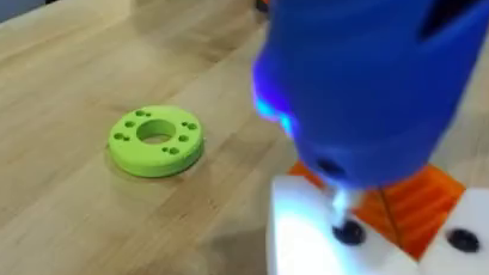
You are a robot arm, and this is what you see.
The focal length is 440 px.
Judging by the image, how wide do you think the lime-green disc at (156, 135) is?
Roughly 86 millimeters
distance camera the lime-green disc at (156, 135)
Roughly 438 millimeters
